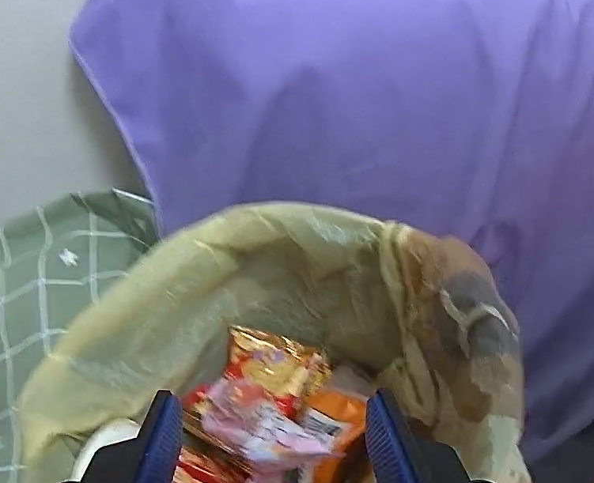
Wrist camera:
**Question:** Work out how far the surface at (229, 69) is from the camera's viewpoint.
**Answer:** 308 millimetres

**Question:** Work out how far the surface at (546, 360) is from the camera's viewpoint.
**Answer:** 415 millimetres

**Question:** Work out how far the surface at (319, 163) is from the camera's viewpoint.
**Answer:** 314 millimetres

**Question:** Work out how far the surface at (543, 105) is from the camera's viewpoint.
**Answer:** 322 millimetres

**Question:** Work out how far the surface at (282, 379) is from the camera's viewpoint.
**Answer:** 266 millimetres

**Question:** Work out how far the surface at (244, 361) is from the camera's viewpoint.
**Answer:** 278 millimetres

